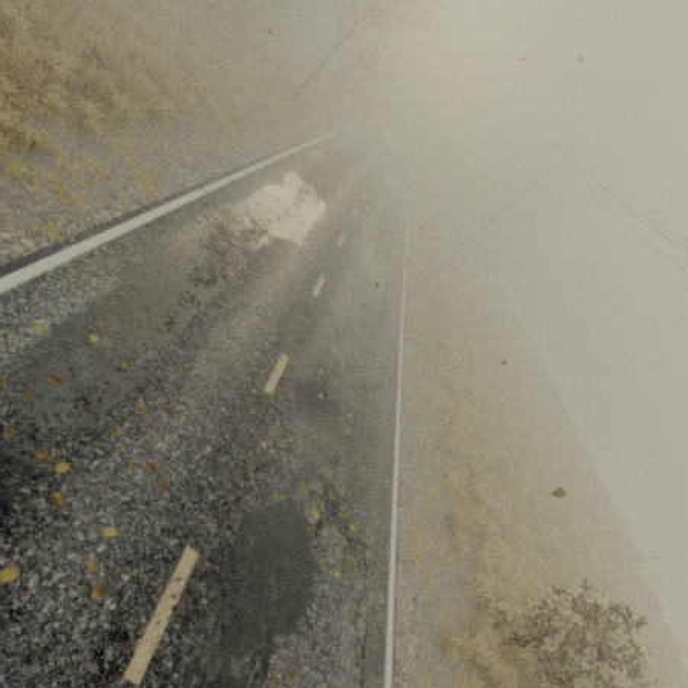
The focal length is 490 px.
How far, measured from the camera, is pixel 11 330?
20.3 ft

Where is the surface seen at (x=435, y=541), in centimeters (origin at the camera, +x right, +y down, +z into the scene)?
(207, 442, 1048)

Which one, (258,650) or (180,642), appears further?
(258,650)

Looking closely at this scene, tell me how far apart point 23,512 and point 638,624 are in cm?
1055

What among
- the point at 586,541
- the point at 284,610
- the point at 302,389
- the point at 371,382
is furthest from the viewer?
the point at 586,541

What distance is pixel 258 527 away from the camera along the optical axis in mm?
6798

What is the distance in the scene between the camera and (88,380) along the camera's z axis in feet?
21.1

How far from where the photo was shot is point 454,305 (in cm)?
2766

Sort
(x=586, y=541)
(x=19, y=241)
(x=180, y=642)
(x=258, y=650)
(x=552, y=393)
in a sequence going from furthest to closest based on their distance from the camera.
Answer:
(x=552, y=393), (x=586, y=541), (x=19, y=241), (x=258, y=650), (x=180, y=642)

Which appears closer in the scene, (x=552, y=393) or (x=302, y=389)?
(x=302, y=389)

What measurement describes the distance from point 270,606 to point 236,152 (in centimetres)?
1431

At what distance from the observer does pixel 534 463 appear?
2012 centimetres

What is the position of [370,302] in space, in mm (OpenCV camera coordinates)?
(962, -1347, 16748)

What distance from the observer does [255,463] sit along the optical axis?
7573 millimetres

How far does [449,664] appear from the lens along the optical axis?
8.34 m

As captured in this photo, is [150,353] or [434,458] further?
[434,458]

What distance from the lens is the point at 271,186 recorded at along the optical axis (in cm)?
1657

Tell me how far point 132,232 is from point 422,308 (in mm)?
15326

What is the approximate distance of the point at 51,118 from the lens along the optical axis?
9.86 m

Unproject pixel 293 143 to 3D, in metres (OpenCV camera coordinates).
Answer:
(-2.13, -8.95, 23.12)

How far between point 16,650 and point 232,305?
22.1 ft

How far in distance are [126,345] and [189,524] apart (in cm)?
276
